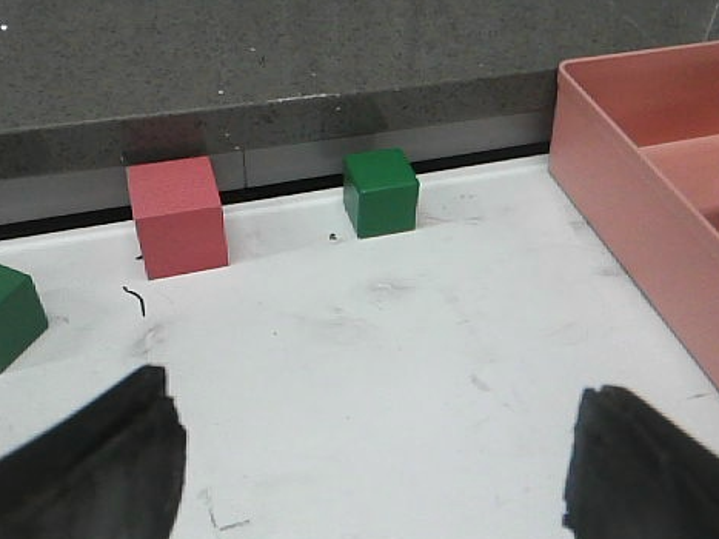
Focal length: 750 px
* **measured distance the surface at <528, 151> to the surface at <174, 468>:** 0.620 metres
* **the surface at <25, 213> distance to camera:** 0.586 metres
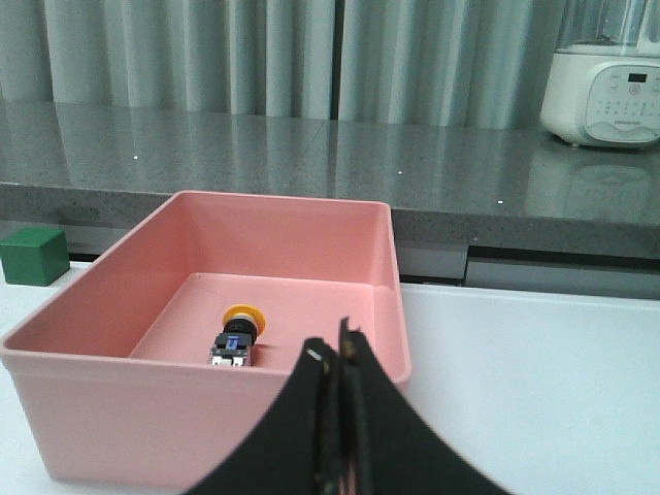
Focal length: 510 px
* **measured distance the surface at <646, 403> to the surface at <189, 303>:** 0.430 metres
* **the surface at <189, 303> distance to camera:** 0.537 metres
